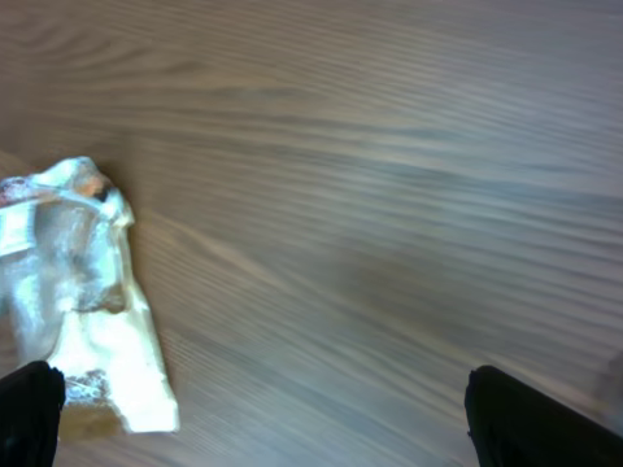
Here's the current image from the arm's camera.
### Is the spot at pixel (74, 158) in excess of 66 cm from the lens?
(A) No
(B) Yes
A

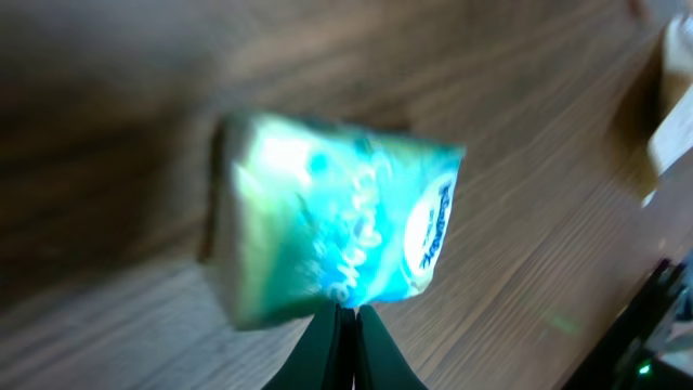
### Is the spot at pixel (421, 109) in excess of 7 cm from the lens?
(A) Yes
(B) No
A

